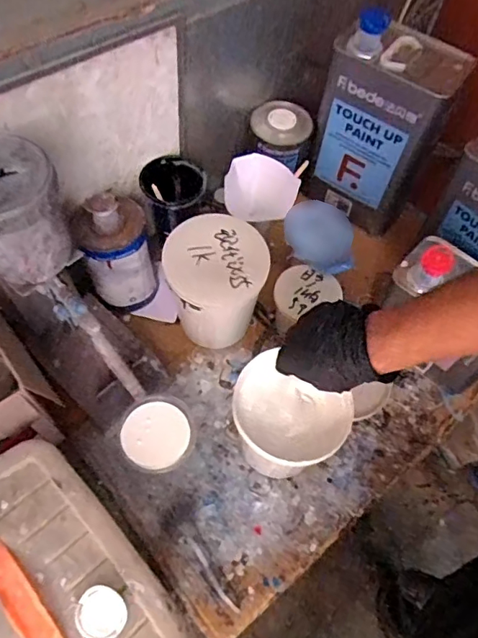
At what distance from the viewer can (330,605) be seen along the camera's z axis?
3.813 feet

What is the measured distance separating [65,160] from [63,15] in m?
0.165

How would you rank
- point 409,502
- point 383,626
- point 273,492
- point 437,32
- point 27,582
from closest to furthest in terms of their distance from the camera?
1. point 27,582
2. point 273,492
3. point 437,32
4. point 383,626
5. point 409,502

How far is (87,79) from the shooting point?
59.6 centimetres

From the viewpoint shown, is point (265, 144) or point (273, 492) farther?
point (265, 144)

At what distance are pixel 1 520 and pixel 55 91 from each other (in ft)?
1.529

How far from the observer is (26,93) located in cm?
56.2

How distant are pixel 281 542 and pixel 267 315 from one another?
0.337 m

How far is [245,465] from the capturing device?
702 mm

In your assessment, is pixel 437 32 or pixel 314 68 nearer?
pixel 314 68

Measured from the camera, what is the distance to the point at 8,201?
45.2 cm

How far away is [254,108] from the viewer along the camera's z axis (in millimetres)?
865

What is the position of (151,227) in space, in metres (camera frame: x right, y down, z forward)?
(-0.142, -0.150, 0.829)

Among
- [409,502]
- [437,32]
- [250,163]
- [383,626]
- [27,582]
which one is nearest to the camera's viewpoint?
[27,582]

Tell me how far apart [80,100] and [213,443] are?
475mm

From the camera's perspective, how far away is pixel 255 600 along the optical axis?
0.608 meters

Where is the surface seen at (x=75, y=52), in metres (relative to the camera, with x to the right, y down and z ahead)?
(-0.184, -0.298, 0.571)

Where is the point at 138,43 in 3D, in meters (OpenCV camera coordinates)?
(-0.122, -0.333, 0.616)

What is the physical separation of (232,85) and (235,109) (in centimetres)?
4.5

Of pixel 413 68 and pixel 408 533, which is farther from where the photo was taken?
pixel 408 533

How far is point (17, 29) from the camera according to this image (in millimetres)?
535

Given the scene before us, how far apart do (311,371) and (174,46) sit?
0.444 m

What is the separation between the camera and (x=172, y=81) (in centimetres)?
67.9
